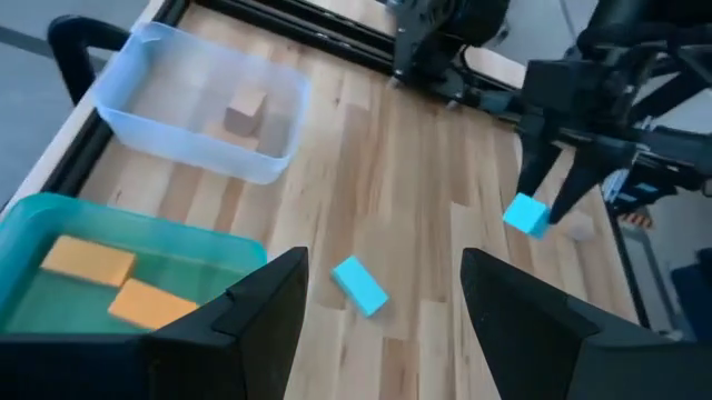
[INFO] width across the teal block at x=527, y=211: 4.0 cm
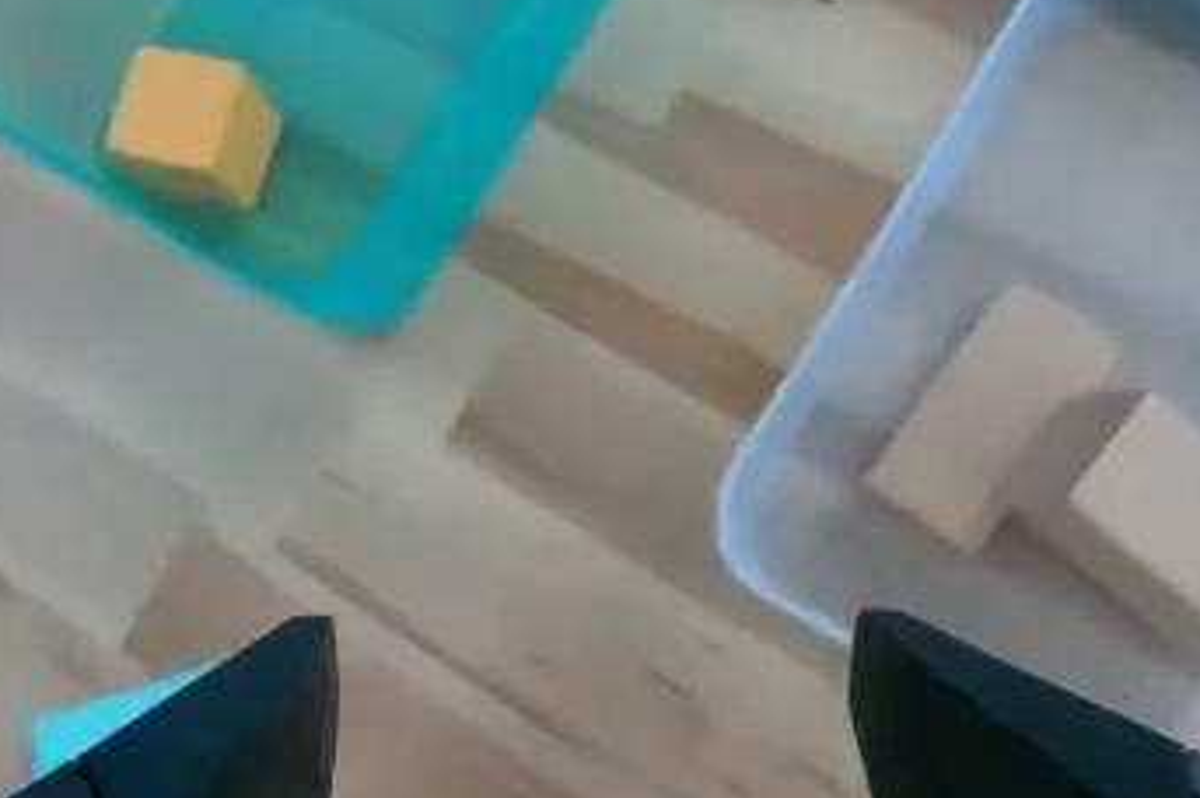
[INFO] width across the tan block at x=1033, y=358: 2.6 cm
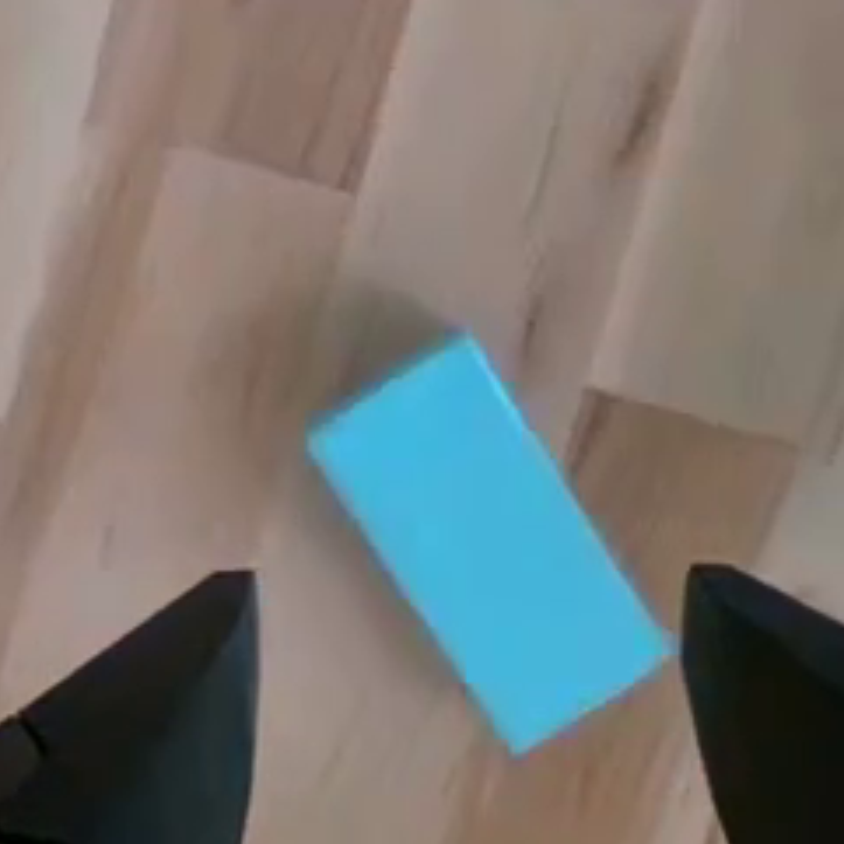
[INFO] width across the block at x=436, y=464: 3.0 cm
